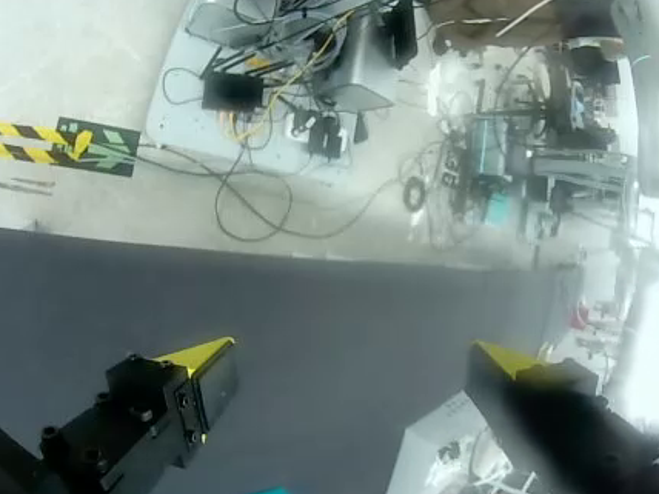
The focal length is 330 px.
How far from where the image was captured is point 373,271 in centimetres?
50.7

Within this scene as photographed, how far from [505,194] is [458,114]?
0.837 meters

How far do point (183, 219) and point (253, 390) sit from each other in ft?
2.550

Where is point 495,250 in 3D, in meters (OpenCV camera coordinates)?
(1.323, 0.038, 2.371)

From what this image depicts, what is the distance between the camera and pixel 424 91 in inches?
66.95

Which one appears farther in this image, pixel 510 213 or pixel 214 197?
pixel 510 213

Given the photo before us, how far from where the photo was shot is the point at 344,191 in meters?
1.430

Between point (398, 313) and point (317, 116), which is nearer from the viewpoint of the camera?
point (398, 313)

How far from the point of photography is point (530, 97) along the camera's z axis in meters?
2.283

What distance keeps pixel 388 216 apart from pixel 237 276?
1362 mm

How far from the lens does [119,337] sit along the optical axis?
0.913 feet

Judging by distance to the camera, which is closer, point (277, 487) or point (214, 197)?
point (277, 487)

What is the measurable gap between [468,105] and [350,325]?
7.113 ft

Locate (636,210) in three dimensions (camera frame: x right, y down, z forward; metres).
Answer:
(1.769, -0.184, 1.240)

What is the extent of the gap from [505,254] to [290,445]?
2.552 meters

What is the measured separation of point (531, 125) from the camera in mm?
1943

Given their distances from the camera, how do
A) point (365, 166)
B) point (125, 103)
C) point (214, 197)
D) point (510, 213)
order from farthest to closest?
1. point (510, 213)
2. point (365, 166)
3. point (214, 197)
4. point (125, 103)

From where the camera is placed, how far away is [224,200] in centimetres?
108.7

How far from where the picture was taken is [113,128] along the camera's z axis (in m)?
0.801

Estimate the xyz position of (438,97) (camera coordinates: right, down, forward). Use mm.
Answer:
(668, -933, 1796)

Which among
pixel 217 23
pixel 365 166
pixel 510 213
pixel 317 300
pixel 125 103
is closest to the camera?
pixel 317 300

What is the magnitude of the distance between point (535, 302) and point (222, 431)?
145.3 cm

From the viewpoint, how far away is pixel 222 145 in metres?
0.959
